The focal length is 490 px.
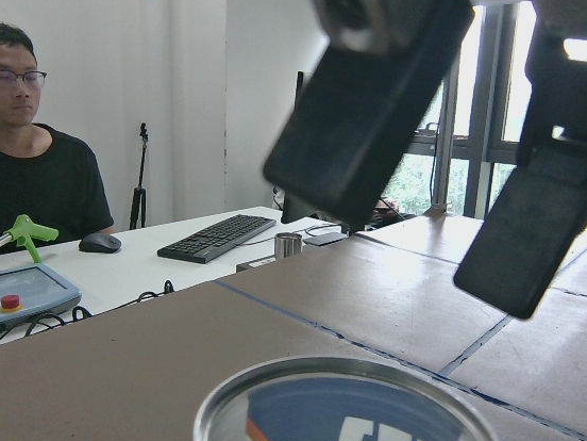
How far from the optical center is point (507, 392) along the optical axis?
0.523 m

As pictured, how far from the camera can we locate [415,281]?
84.0 centimetres

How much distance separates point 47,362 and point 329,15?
551mm

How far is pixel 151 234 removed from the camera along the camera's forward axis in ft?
4.695

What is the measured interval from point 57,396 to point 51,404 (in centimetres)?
1.2

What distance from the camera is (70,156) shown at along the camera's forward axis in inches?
56.88

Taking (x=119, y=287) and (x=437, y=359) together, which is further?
(x=119, y=287)

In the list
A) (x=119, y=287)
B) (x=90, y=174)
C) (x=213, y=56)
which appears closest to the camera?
(x=119, y=287)

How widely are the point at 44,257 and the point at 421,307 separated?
3.019ft

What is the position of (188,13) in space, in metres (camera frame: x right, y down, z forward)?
(-0.514, -1.016, 2.418)

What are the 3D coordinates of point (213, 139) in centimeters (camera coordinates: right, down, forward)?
(-40.4, -40.9, 248.3)

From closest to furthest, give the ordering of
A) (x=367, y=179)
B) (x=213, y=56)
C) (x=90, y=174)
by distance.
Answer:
(x=367, y=179) → (x=90, y=174) → (x=213, y=56)

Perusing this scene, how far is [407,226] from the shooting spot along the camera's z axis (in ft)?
4.011

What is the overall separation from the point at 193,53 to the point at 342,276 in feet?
6.356

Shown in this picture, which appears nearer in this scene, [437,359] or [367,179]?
[367,179]

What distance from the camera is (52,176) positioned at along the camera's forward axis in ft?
4.573

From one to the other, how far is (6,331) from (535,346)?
760 millimetres

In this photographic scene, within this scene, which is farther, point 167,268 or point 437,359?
point 167,268

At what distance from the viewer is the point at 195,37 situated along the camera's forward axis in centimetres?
242.6

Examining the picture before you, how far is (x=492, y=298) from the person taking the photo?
219mm

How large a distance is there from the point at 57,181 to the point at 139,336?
0.954 meters

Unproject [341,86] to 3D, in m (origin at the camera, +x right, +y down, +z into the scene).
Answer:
(0.014, -0.039, 0.144)

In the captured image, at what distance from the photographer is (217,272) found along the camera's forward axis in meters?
1.137
